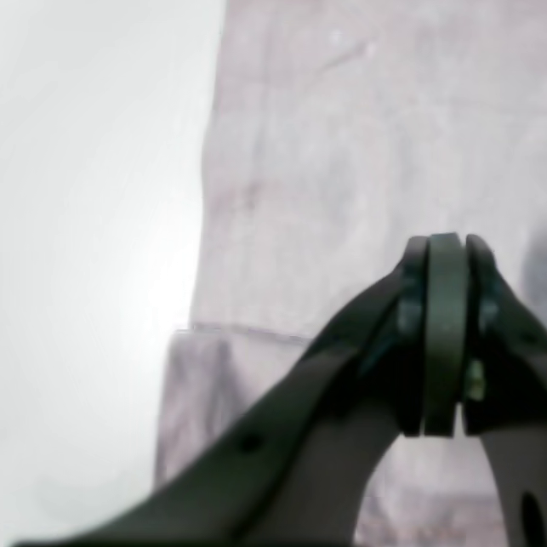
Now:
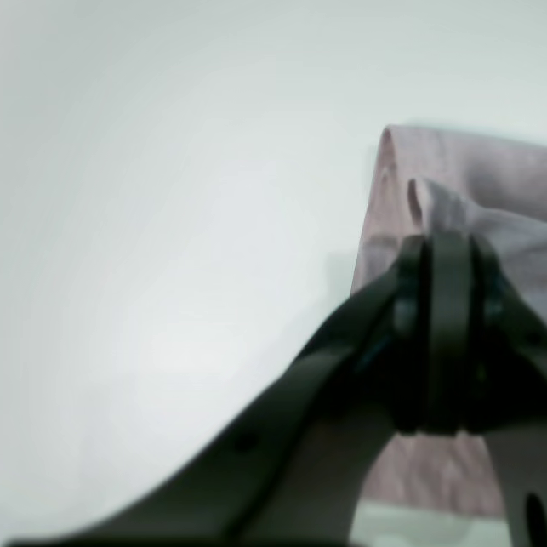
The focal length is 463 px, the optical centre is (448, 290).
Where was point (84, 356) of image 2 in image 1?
[23, 176]
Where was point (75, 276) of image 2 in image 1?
[28, 99]
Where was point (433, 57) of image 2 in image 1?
out of view
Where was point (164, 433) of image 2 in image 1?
[81, 264]
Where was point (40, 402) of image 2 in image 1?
out of view
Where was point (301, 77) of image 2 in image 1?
out of view
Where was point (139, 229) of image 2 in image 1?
[93, 62]
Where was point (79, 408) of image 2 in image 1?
[10, 225]
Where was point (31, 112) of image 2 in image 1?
out of view
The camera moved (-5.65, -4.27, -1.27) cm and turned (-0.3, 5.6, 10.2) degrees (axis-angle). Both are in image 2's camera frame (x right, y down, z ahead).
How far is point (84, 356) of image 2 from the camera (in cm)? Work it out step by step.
Match in image 1: (23, 176)
Lens distortion: too large to triangulate
Depth by eye ~ 19.0 cm
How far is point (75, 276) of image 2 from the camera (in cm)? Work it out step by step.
Match in image 1: (28, 99)
Lens distortion: too large to triangulate
Depth by eye ~ 18.9 cm
